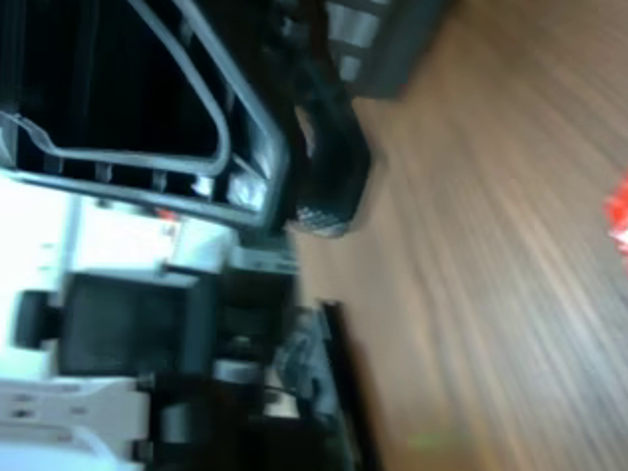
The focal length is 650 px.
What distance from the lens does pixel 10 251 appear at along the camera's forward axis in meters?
3.069

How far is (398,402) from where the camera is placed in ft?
1.473

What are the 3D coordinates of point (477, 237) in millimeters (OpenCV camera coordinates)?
(102, 1, 388)

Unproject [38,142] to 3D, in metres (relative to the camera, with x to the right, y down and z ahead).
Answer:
(-0.051, -0.017, 0.130)

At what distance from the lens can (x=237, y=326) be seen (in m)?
2.560

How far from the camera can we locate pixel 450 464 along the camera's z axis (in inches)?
14.71

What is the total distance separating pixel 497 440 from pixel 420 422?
0.085 meters

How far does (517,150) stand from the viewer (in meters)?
0.365

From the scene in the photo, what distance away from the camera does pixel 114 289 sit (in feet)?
8.243

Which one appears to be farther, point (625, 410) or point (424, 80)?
point (424, 80)

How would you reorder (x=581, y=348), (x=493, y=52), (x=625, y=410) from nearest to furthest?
(x=625, y=410)
(x=581, y=348)
(x=493, y=52)

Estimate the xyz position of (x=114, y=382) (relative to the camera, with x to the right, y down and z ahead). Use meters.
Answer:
(-0.123, 0.093, 0.419)

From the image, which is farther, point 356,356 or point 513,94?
point 356,356

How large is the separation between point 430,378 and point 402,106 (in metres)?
0.228

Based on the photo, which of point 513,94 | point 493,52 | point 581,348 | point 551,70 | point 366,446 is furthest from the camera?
point 366,446

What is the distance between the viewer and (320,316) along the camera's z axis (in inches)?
22.22

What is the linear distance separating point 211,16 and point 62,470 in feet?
1.132

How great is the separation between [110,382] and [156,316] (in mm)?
2167

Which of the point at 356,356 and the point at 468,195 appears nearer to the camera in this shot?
the point at 468,195

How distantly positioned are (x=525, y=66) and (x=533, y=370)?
17.8cm

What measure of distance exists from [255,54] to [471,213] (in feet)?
1.060

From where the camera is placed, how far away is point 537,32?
0.366 meters

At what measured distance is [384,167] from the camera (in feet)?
1.772
